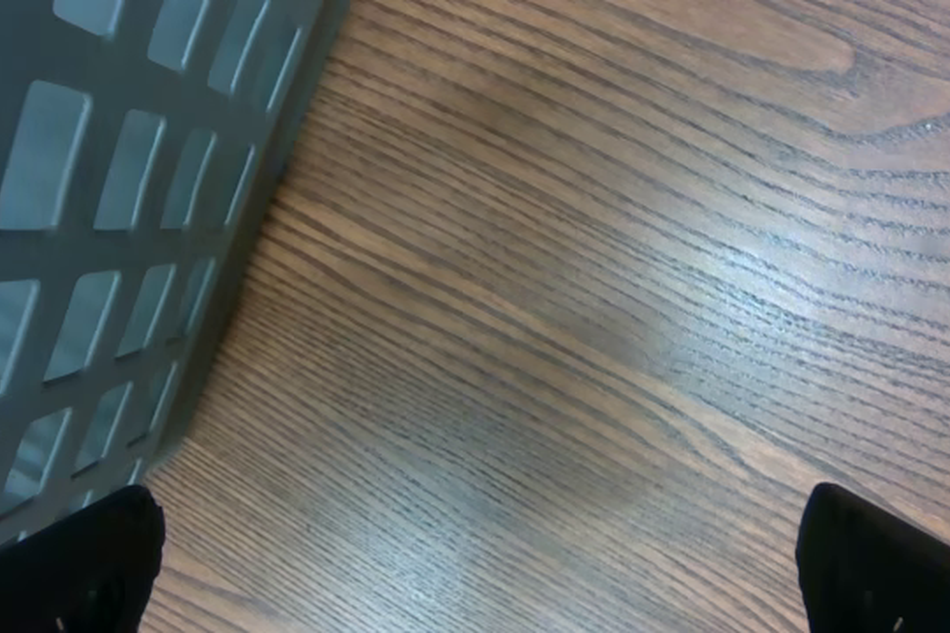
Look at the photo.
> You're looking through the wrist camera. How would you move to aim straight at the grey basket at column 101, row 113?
Left 78 mm, then up 58 mm.
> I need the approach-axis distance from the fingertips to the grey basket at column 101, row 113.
59 mm.
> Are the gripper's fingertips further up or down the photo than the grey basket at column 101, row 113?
Down.
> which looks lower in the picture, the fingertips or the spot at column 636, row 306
The fingertips.
